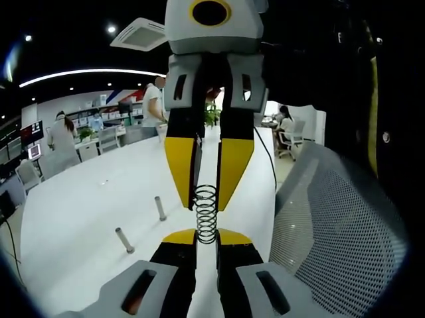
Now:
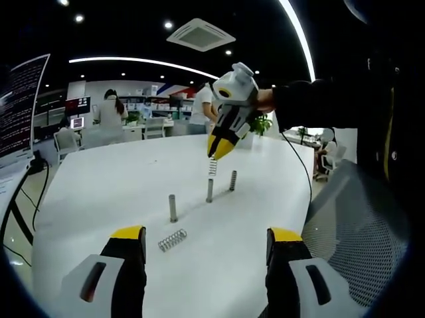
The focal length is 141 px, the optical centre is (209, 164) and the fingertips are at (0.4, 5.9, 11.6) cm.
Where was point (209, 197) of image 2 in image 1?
[162, 215]
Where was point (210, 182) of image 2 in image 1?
[158, 200]
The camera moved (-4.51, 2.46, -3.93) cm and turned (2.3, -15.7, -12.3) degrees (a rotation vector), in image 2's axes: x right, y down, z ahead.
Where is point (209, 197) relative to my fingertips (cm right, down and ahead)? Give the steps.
In image 1: (162, 215)
Lens distortion: too large to triangulate
Depth ≈ 33.0 cm
Right of the camera ≈ -0.1 cm
Down from the camera ≈ 8.1 cm
From the fingertips = (right, down, depth) − fingertips = (-0.1, 8.1, 33.0) − (0.4, 5.9, 11.6) = (-0.5, 2.2, 21.4) cm
Between the fingers? no
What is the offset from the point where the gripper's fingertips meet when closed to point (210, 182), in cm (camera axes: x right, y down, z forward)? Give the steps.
In image 1: (158, 200)
Lens distortion: too large to triangulate
Depth ≈ 31.6 cm
Right of the camera ≈ 0.2 cm
Down from the camera ≈ 4.2 cm
From the fingertips = (right, down, depth) − fingertips = (0.2, 4.2, 31.6) − (0.4, 5.9, 11.6) = (-0.2, -1.7, 20.0) cm
Between the fingers? no
